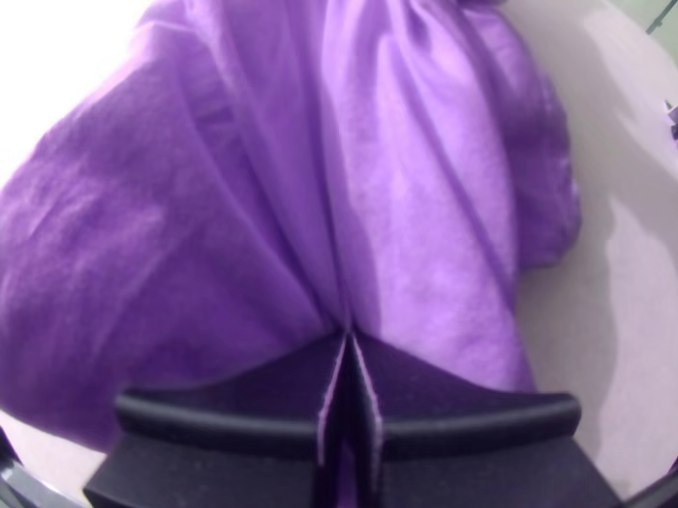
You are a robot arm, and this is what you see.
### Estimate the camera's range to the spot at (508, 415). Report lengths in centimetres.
In this image, the depth of the spot at (508, 415) is roughly 3.6 centimetres.

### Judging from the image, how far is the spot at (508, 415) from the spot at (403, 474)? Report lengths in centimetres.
The 3D distance between the spot at (508, 415) and the spot at (403, 474) comes to 1.6 centimetres.

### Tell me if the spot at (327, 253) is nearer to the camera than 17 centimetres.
yes

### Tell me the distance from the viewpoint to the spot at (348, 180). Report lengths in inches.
The spot at (348, 180) appears at a camera distance of 3.8 inches.

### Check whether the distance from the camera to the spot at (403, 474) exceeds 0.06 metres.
no

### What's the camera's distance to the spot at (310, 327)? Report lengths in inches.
From the lens, the spot at (310, 327) is about 3.7 inches away.

